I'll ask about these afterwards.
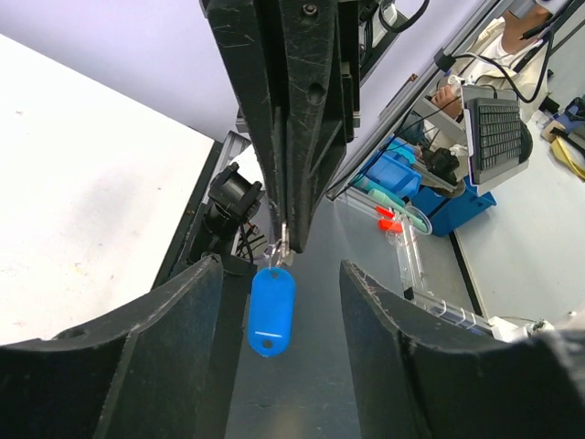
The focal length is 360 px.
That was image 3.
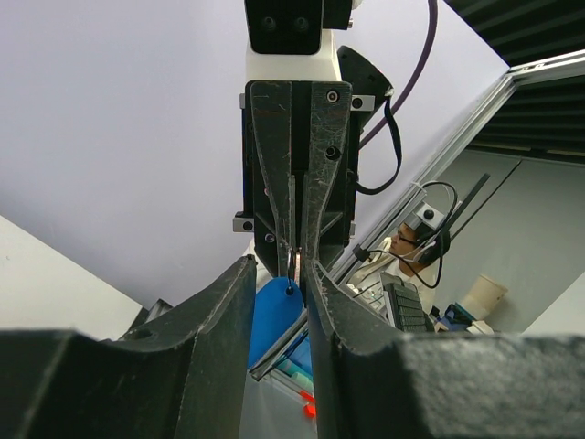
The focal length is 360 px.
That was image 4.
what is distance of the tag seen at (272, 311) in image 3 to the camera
About 178 mm.
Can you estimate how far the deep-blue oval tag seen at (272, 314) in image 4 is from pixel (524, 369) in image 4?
About 121 mm.
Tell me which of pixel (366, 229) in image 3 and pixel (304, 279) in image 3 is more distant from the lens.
Pixel (366, 229) in image 3.
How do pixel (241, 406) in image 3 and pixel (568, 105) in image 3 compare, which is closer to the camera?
Pixel (241, 406) in image 3.
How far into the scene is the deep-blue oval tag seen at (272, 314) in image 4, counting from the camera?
About 147 mm.
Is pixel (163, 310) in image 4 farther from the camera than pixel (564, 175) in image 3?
No.
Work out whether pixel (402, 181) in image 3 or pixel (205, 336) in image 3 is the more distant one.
Pixel (402, 181) in image 3.
